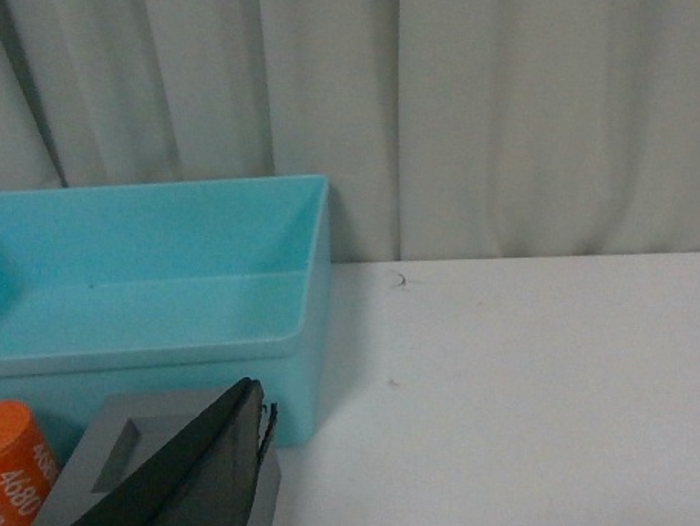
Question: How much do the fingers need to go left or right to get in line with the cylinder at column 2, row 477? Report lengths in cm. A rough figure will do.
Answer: Left: 24 cm

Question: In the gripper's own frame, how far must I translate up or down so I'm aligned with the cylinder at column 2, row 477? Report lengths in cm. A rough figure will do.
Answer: Down: 20 cm

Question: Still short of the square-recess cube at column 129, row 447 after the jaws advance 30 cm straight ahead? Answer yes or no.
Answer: No

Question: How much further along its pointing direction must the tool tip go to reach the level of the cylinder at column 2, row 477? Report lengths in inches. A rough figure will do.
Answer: 6 in

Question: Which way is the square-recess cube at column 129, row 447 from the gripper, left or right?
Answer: Left

